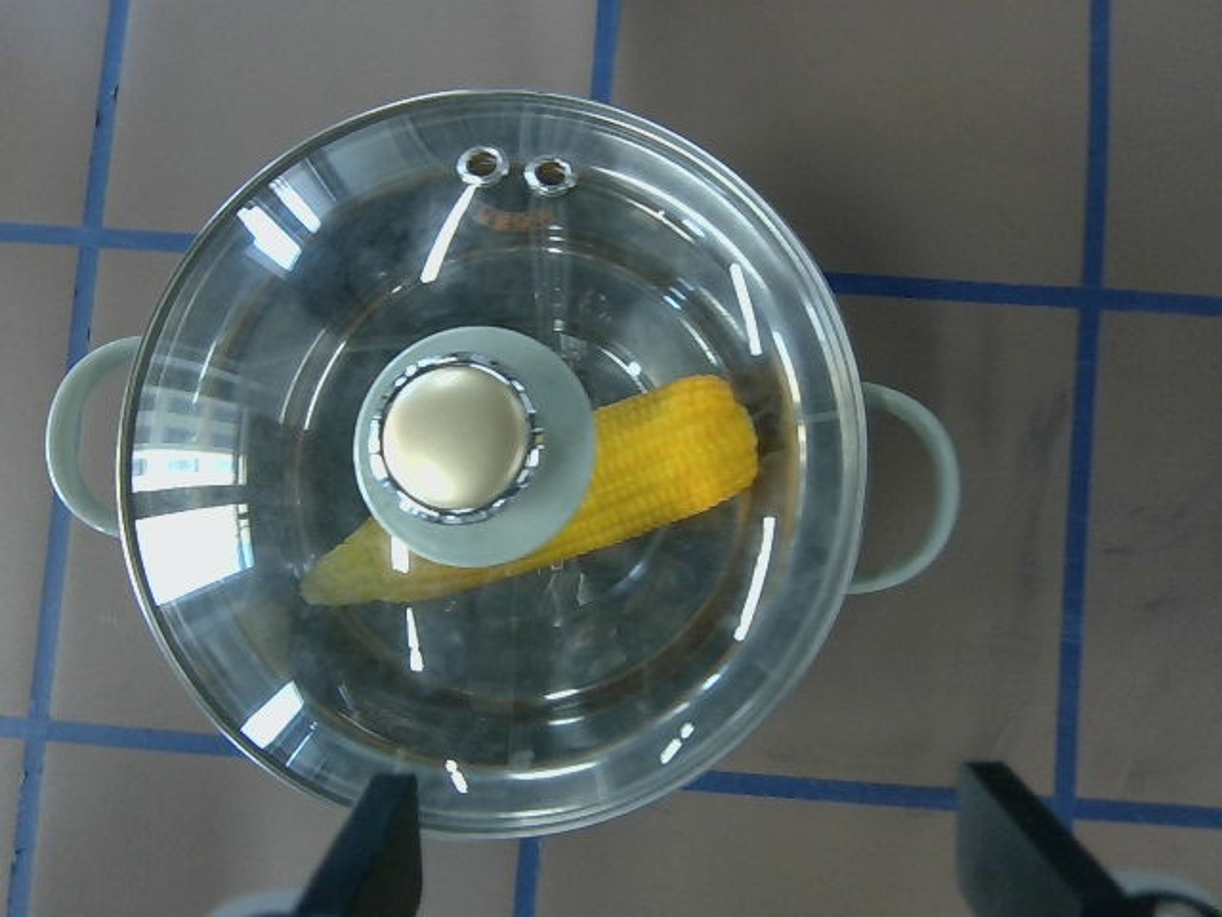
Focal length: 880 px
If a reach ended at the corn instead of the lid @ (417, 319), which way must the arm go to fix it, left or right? left
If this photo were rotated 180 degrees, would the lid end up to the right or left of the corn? right
